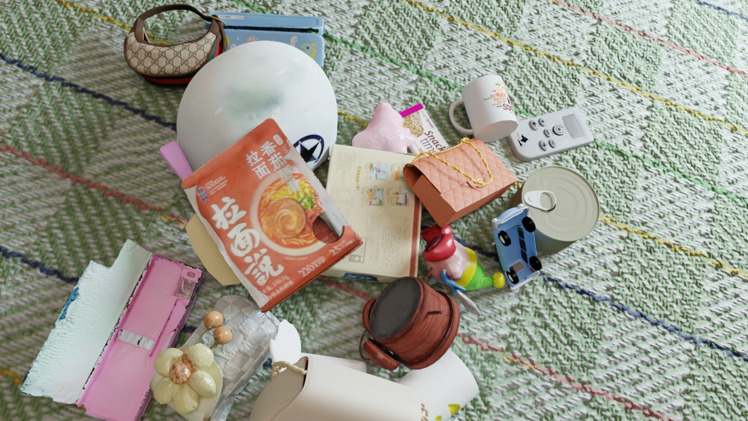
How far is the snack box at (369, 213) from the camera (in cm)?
84.2
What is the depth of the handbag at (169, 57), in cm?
89.2
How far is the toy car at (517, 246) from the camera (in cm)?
81.3
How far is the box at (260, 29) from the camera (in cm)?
94.4
